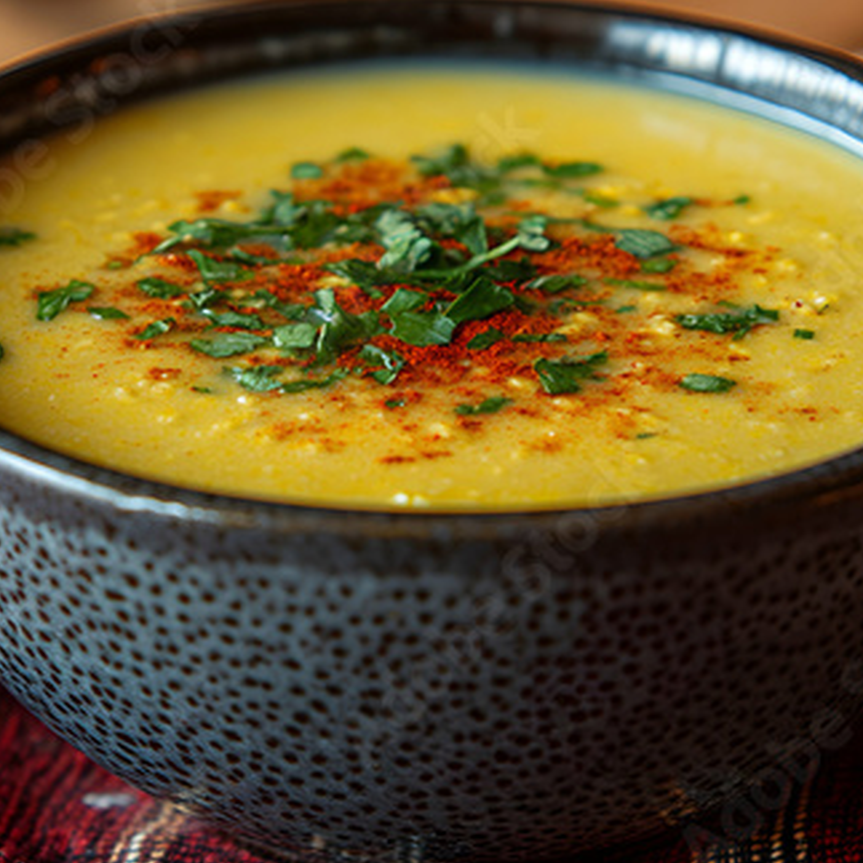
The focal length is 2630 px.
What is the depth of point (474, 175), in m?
0.402
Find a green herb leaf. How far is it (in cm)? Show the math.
Location: (728, 321)
Edges: (677, 321), (776, 319)
Apparent span = sqrt((776 - 677)^2 + (321 - 319)^2) = 99 px
Real span: about 1.3 cm
Distance from the camera = focal length * real span / apparent span = 2630 * 1.3 / 99 = 34.5 cm
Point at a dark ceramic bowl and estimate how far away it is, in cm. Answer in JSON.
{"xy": [452, 610], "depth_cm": 28.3}
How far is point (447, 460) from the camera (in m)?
0.314
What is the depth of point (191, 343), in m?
0.343
